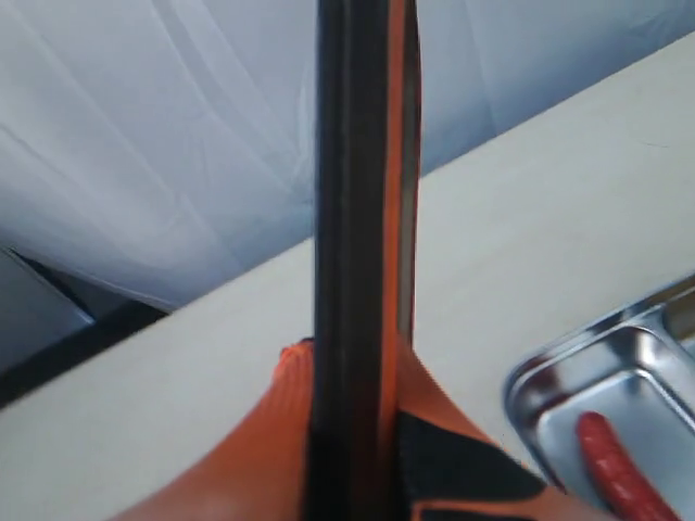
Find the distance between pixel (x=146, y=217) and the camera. 64.4 cm.
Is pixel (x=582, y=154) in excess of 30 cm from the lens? Yes.
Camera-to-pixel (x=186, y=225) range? 66.6 cm.
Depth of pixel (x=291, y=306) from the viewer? 59.9 cm.
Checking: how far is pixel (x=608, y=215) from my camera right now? 53.3 cm.
